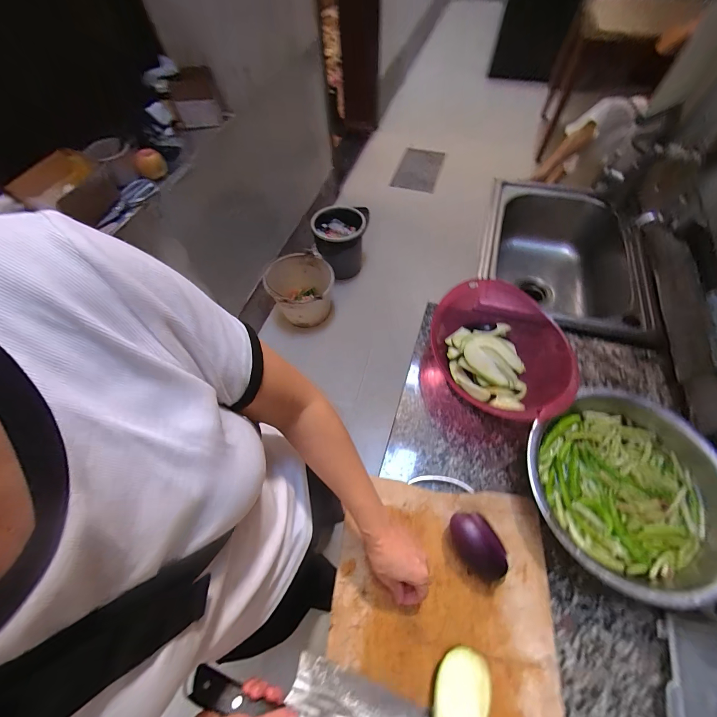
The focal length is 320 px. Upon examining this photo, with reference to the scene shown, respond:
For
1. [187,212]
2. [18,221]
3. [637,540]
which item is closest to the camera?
[18,221]

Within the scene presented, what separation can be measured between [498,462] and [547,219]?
2.505 feet

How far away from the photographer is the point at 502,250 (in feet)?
3.401

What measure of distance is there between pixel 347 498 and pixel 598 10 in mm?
2487

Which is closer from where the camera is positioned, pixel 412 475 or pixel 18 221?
pixel 18 221

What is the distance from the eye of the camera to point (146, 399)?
187 mm

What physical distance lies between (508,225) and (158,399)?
1.073 metres

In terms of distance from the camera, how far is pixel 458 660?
38.4cm

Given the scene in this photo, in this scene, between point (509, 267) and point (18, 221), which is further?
point (509, 267)

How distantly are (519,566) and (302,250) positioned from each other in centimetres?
141.5

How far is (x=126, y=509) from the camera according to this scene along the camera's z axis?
173 millimetres

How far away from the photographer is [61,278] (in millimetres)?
159

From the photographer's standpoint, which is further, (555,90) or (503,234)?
(555,90)

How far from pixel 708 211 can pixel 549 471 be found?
1.927 ft

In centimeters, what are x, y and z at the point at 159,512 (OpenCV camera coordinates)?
(-11.9, 9.2, 18.8)

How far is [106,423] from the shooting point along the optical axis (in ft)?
0.546

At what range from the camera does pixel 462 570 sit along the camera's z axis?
46.1 cm

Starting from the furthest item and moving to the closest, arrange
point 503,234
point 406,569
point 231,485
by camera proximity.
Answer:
point 503,234, point 406,569, point 231,485

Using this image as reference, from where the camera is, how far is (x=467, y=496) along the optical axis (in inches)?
20.00

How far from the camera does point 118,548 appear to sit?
0.170 meters

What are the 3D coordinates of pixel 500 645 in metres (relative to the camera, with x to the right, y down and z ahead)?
(0.188, 0.379, 0.416)

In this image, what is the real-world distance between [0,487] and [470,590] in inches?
20.42

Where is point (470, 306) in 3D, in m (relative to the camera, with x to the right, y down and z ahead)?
(0.244, -0.113, 0.686)
